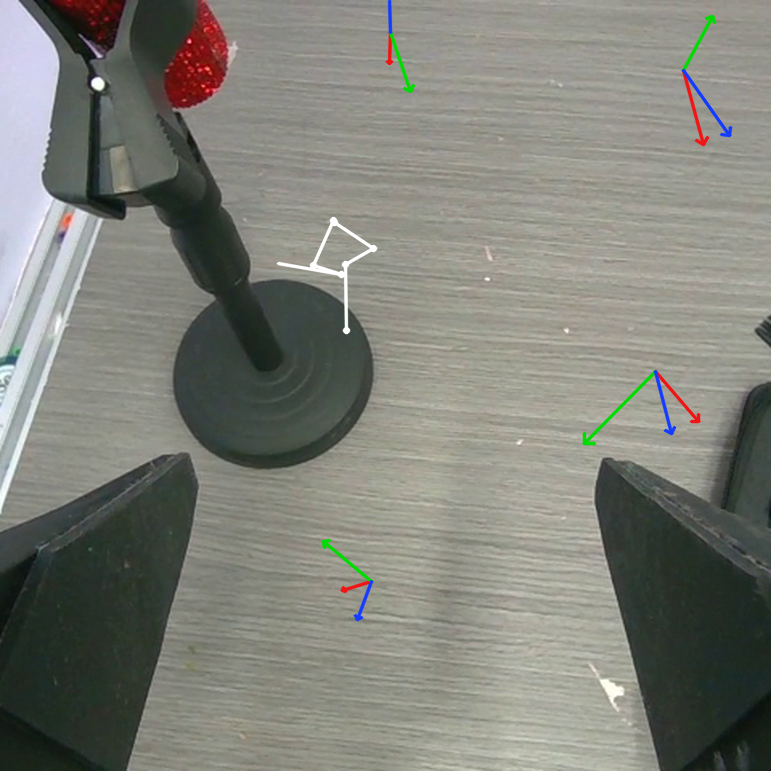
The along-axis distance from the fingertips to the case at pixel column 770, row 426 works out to 136 millimeters.
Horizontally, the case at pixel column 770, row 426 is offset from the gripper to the right.
